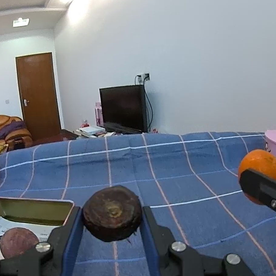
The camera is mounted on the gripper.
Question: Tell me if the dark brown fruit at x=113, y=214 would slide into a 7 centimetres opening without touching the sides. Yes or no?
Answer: yes

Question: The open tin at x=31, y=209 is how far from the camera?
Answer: 25.2 centimetres

